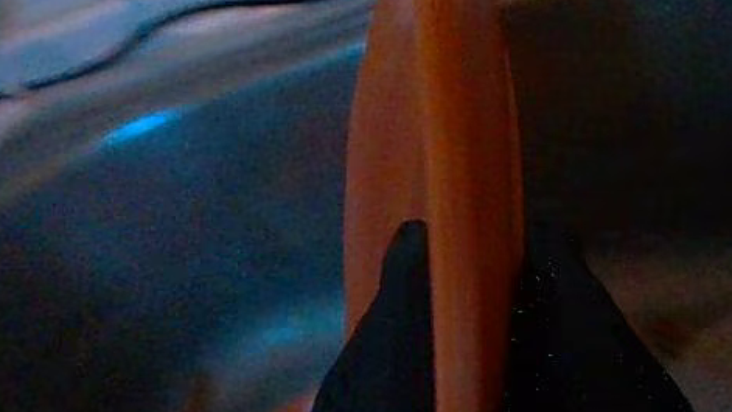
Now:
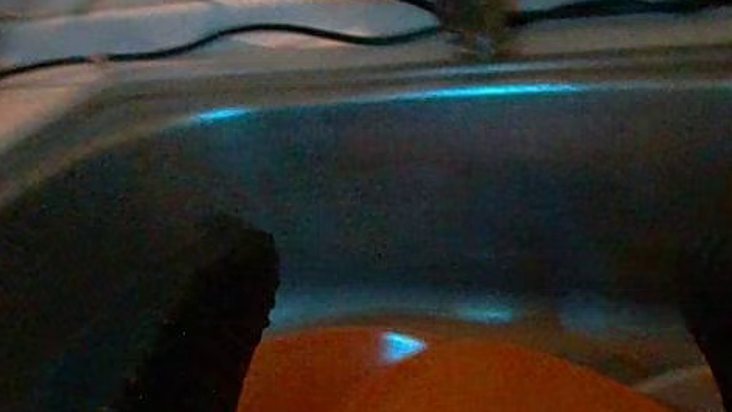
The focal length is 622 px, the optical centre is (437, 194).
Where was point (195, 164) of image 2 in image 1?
[133, 184]
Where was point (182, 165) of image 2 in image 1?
[119, 188]
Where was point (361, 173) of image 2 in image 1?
[327, 152]
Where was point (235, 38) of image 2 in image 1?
[163, 31]
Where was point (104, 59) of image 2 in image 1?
[24, 89]
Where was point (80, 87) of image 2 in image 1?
out of view
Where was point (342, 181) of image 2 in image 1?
[308, 166]
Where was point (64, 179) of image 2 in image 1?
out of view
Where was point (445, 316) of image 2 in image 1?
hidden
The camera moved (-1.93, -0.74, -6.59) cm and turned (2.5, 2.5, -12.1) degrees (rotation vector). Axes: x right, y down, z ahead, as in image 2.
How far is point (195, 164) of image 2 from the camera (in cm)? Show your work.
Match in image 1: (133, 184)
Lens distortion: small
With the camera's turn undone = (133, 184) rotated by (-2.5, -2.5, 12.1) degrees = (106, 143)
Disparity in x = 106 - 195 = -89 px
Pixels from centre = 106 - 437 = -331 px
Depth = (focal length · move right - pixels from centre · move ahead) / disparity = (622 · (-1.93) - (-331) · (-6.59)) / (-89) = (-1200.46 - 2181.29) / (-89) = -3381.75 / (-89) = 38.0 cm
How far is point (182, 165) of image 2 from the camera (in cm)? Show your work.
Match in image 1: (119, 188)
Lens distortion: small
With the camera's turn undone = (119, 188) rotated by (-2.5, -2.5, 12.1) degrees = (90, 144)
Disparity in x = 90 - 182 = -92 px
Pixels from centre = 90 - 437 = -347 px
Depth = (focal length · move right - pixels from centre · move ahead) / disparity = (622 · (-1.93) - (-347) · (-6.59)) / (-92) = (-1200.46 - 2286.73) / (-92) = -3487.19 / (-92) = 37.9 cm
